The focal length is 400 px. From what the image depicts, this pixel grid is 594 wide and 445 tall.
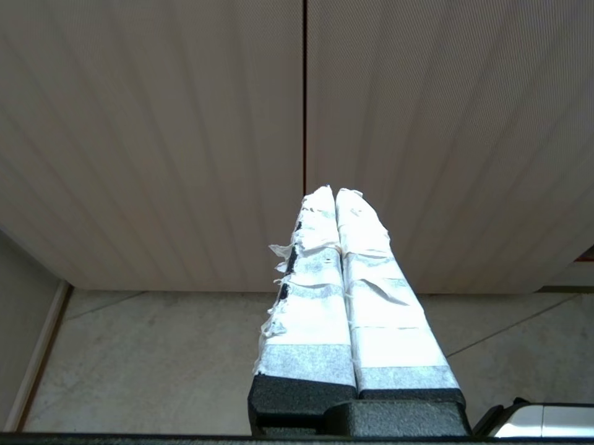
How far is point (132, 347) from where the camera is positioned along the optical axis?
73.1 cm

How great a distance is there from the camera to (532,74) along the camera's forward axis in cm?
33.4

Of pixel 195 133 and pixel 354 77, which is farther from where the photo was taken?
pixel 195 133

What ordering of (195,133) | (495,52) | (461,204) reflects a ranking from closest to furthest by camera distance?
(495,52), (195,133), (461,204)

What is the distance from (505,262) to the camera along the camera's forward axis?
627mm

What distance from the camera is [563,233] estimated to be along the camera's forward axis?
0.547 m

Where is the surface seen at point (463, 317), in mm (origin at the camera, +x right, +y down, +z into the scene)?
(313, 179, 754)

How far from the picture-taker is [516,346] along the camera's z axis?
0.724 meters

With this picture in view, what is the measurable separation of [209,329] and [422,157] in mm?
512

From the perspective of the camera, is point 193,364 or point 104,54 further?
point 193,364

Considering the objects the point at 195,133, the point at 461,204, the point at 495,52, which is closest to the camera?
the point at 495,52

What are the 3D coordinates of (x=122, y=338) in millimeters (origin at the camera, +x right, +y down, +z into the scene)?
(-320, 213, 740)

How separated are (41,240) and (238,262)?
289 mm

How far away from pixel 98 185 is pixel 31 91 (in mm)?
135

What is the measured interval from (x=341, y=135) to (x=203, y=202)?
0.641ft

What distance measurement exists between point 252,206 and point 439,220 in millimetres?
243

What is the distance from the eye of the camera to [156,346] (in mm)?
730

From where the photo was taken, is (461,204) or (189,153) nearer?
(189,153)

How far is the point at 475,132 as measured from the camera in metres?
0.391

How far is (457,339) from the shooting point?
2.401 ft

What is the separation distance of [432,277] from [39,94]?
589 millimetres

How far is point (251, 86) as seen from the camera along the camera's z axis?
0.349 metres

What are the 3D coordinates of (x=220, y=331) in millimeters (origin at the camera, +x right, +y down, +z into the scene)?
(-141, 202, 746)
